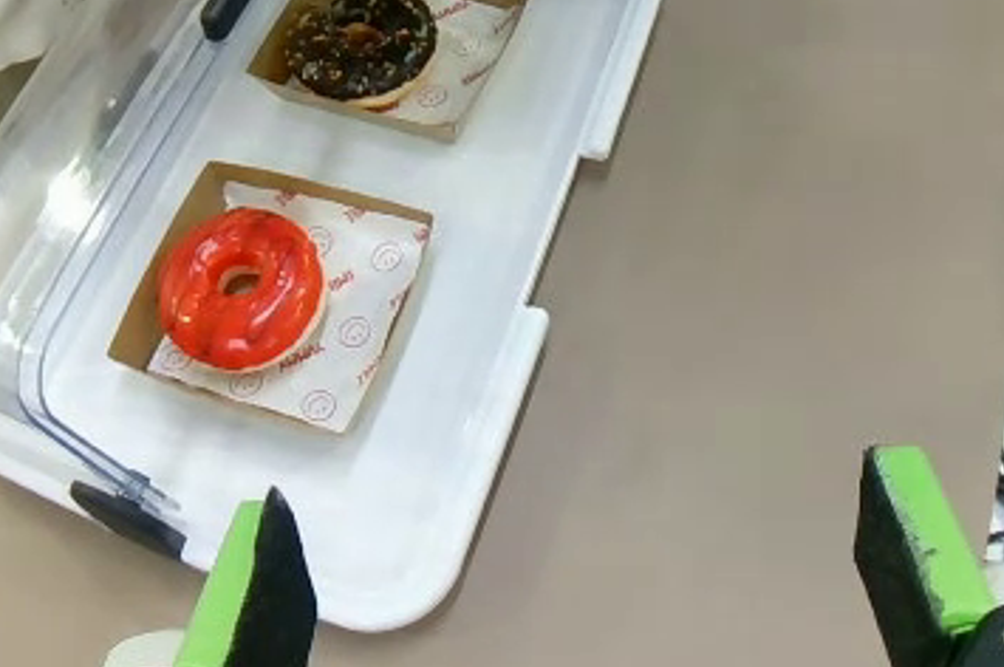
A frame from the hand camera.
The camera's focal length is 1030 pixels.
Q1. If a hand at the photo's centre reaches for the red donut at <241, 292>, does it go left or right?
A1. left

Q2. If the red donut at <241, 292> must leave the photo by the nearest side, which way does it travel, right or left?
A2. left

